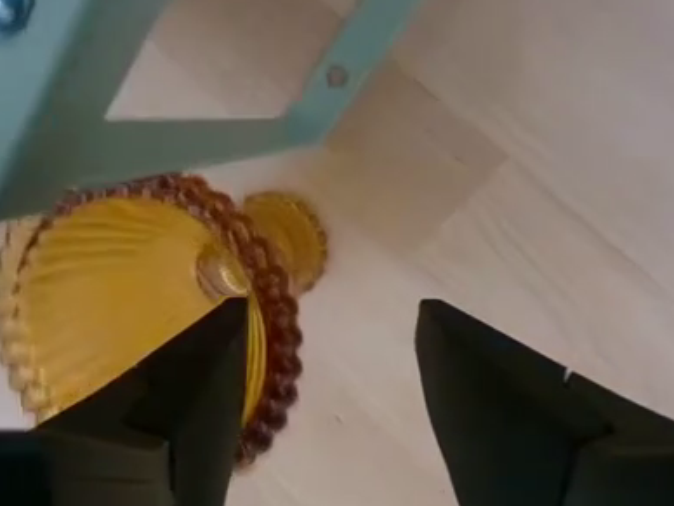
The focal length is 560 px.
Tell me the sideways offset of the amber candle stick holder seen at (x=118, y=268) relative to the end effector.
=> 46mm to the left
